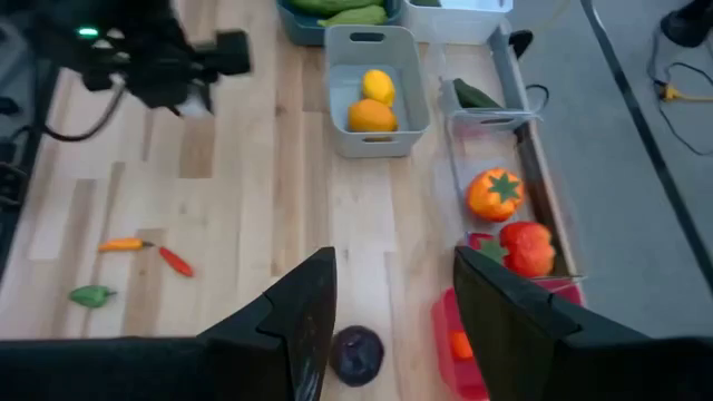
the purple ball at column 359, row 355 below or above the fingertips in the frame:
below
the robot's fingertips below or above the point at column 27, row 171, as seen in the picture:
below
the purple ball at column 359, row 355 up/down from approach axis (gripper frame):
down: 25 centimetres
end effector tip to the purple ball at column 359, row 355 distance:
33 centimetres
